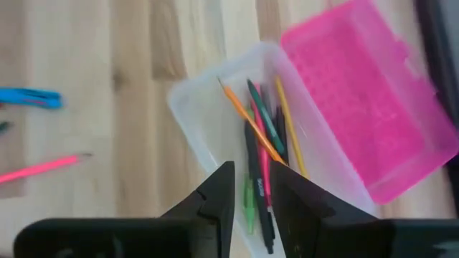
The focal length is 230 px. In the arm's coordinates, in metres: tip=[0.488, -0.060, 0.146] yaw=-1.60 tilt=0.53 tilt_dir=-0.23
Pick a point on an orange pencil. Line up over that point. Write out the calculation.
Orange pencil: at (230, 94)
Where the gripper would land: (223, 168)
Offset right in the image ≈ 0.007 m
Offset up in the image ≈ 0.083 m
Image right, in the arm's axes = (cos(yaw), sin(yaw)) = (cos(-1.60), sin(-1.60)) = (-0.029, -1.000)
Image up, in the arm's axes = (-sin(yaw), cos(yaw)) = (1.000, -0.029)
Move = offset right × image right + offset up × image up = 0.007 × (-0.029, -1.000) + 0.083 × (1.000, -0.029) = (0.083, -0.009) m
New position = tip + move = (0.488, -0.060) + (0.083, -0.009) = (0.571, -0.069) m
Length of the move = √(0.083² + (-0.009)²) = 0.083 m
Lined up to begin with (within 0.02 m)? 0.083 ≥ 0.02, so no
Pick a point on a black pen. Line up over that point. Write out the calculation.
Black pen: at (251, 139)
Where the gripper would land: (223, 168)
Offset right in the image ≈ 0.028 m
Offset up in the image ≈ 0.031 m
Image right, in the arm's axes = (cos(yaw), sin(yaw)) = (cos(-1.60), sin(-1.60)) = (-0.029, -1.000)
Image up, in the arm's axes = (-sin(yaw), cos(yaw)) = (1.000, -0.029)
Move = offset right × image right + offset up × image up = 0.028 × (-0.029, -1.000) + 0.031 × (1.000, -0.029) = (0.030, -0.029) m
New position = tip + move = (0.488, -0.060) + (0.030, -0.029) = (0.518, -0.089) m
Length of the move = √(0.030² + (-0.029)²) = 0.042 m
Lined up to begin with (within 0.02 m)? 0.042 ≥ 0.02, so no
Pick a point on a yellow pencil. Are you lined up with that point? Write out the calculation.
Yellow pencil: at (284, 104)
Where the gripper would land: (223, 168)
Offset right in the image ≈ 0.068 m
Offset up in the image ≈ 0.072 m
Image right, in the arm's axes = (cos(yaw), sin(yaw)) = (cos(-1.60), sin(-1.60)) = (-0.029, -1.000)
Image up, in the arm's axes = (-sin(yaw), cos(yaw)) = (1.000, -0.029)
Move = offset right × image right + offset up × image up = 0.068 × (-0.029, -1.000) + 0.072 × (1.000, -0.029) = (0.070, -0.070) m
New position = tip + move = (0.488, -0.060) + (0.070, -0.070) = (0.558, -0.130) m
Length of the move = √(0.070² + (-0.070)²) = 0.099 m
Lined up (within 0.02 m)? 0.099 ≥ 0.02, so no
